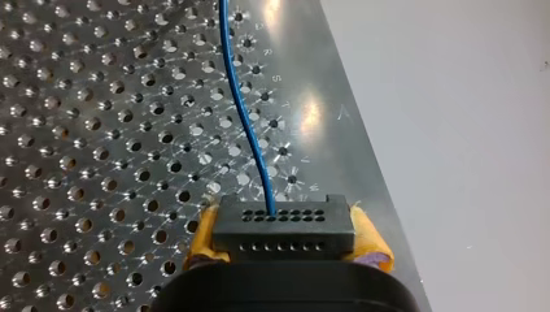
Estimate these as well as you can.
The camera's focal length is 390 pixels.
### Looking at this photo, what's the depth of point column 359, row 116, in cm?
approximately 27.4 cm

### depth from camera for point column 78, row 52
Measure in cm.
approximately 25.4 cm

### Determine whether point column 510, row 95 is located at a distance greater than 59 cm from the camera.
no

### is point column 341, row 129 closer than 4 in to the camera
no

